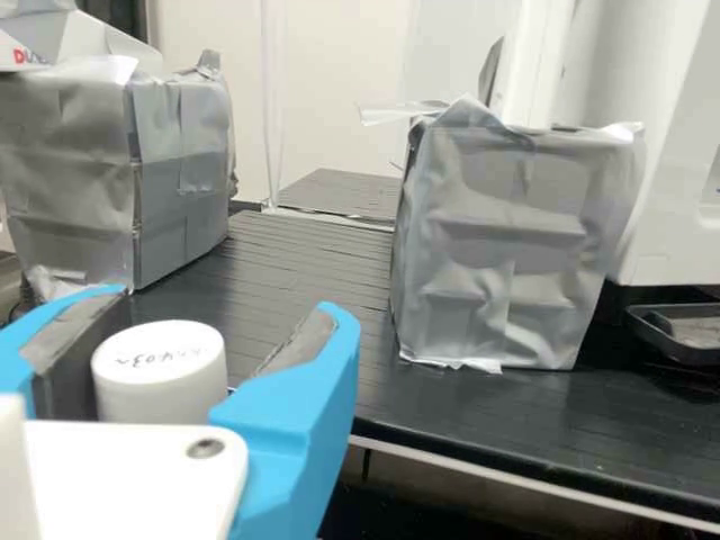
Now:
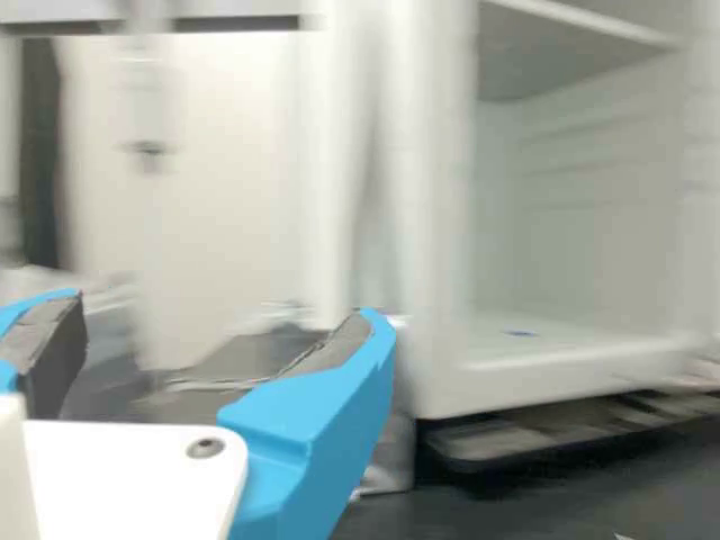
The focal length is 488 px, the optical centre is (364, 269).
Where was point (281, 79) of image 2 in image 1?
out of view
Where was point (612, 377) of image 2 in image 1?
out of view
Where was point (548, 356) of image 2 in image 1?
out of view
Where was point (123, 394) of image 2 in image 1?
[214, 203]
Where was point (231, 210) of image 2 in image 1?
[324, 20]
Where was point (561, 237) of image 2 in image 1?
out of view
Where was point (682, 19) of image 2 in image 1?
out of view
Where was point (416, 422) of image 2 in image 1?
[609, 288]
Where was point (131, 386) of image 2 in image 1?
[222, 195]
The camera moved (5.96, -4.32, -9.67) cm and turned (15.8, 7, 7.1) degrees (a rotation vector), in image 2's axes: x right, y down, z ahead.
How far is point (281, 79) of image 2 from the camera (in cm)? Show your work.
In image 1: out of view, so can't triangulate
Depth ~ 94.8 cm
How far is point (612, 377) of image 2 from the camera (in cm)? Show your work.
In image 1: out of view, so can't triangulate
Depth ~ 41.2 cm
